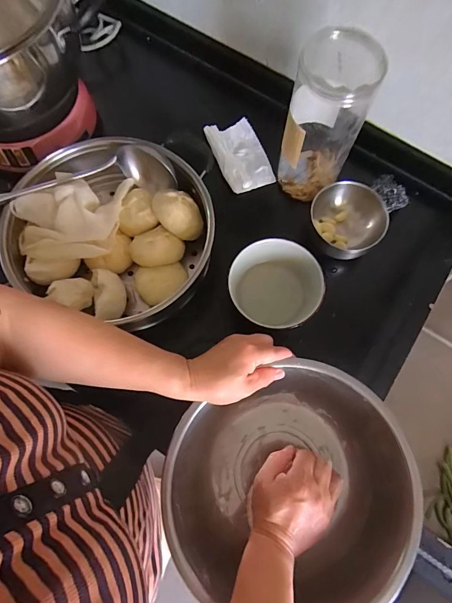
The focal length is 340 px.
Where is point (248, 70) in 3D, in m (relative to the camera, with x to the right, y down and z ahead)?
(0.041, -0.408, 0.617)

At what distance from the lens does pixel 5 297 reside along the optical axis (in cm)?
29.8

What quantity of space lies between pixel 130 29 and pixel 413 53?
529mm

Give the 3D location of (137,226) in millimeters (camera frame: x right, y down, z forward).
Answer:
(-127, -108, 507)

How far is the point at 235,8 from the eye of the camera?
531 mm

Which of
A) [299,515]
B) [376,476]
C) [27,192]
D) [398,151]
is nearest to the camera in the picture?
[299,515]

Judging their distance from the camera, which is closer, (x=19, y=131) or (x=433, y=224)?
(x=19, y=131)

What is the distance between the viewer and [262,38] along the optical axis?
555mm

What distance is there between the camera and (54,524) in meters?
0.196

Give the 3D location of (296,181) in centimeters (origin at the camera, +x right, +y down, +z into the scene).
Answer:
(11.4, -19.0, 54.7)

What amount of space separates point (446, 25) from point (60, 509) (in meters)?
0.604

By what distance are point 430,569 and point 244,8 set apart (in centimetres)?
80.9

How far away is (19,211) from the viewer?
47.9 cm

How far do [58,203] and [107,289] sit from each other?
0.452 ft

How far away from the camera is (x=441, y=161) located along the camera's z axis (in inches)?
20.49

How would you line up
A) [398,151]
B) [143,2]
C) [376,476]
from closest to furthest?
[376,476] < [398,151] < [143,2]

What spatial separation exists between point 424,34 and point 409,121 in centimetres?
10.7

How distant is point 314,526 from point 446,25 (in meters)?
0.587

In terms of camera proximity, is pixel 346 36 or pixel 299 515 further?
pixel 346 36

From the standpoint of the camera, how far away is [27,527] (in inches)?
7.11

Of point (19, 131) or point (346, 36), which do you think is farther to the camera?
point (19, 131)

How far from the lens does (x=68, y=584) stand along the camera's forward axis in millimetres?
176

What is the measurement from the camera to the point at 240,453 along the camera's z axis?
1.456 feet
